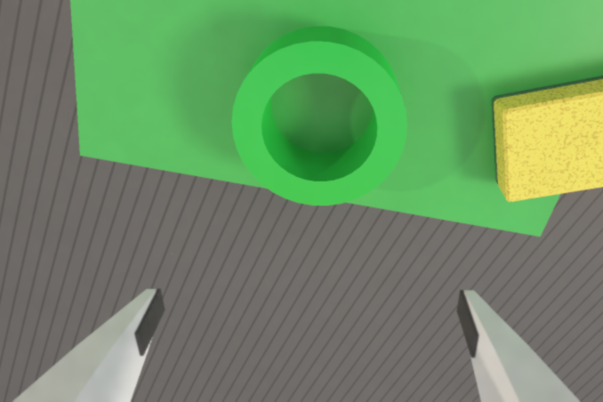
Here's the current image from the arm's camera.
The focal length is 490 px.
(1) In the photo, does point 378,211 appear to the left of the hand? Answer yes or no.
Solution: No.
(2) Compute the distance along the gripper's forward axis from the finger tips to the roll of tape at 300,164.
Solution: About 18.8 centimetres along the axis.
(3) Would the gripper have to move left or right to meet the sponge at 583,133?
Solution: Right, that's it.
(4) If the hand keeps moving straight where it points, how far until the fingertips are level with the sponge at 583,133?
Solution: 18.1 centimetres from the fingertips.
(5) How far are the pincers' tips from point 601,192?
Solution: I estimate 31.6 centimetres.
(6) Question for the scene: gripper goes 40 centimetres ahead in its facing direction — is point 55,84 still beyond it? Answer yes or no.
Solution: No.
